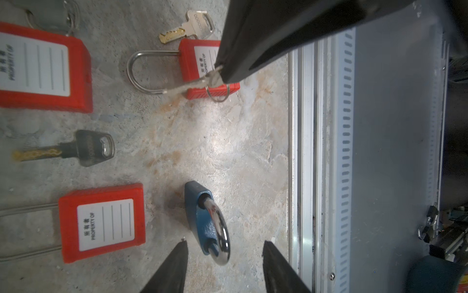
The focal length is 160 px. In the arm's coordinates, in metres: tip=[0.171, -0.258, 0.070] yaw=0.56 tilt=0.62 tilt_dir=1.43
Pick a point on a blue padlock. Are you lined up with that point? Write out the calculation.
Blue padlock: at (205, 220)
Going straight down, the gripper lands at: (223, 249)
Offset right in the image: about -0.002 m
Offset up in the image: about 0.007 m
Image right, in the arm's axes = (cos(yaw), sin(yaw)) = (cos(0.56), sin(0.56)) = (0.847, 0.531)
Image up, in the arm's axes = (-sin(yaw), cos(yaw)) = (-0.531, 0.847)
Move = offset right * image right + offset up * image up = -0.002 * (0.847, 0.531) + 0.007 * (-0.531, 0.847) = (-0.005, 0.005) m
Target = tip + move = (0.171, -0.258) + (-0.005, 0.005) = (0.166, -0.253) m
Length of the move = sqrt((-0.005)^2 + 0.005^2) = 0.007 m
Lined up (within 0.02 m)? 0.007 < 0.02, so yes
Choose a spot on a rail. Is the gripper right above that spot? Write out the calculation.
Rail: at (306, 152)
Going straight down, the gripper lands at: (223, 249)
Offset right in the image: about 0.149 m
Offset up in the image: about 0.053 m
Image right, in the arm's axes = (cos(yaw), sin(yaw)) = (cos(0.56), sin(0.56)) = (0.847, 0.531)
Image up, in the arm's axes = (-sin(yaw), cos(yaw)) = (-0.531, 0.847)
Move = offset right * image right + offset up * image up = 0.149 * (0.847, 0.531) + 0.053 * (-0.531, 0.847) = (0.098, 0.124) m
Target = tip + move = (0.171, -0.258) + (0.098, 0.124) = (0.269, -0.134) m
Length of the move = sqrt(0.098^2 + 0.124^2) = 0.158 m
Lined up (within 0.02 m)? 0.158 >= 0.02, so no
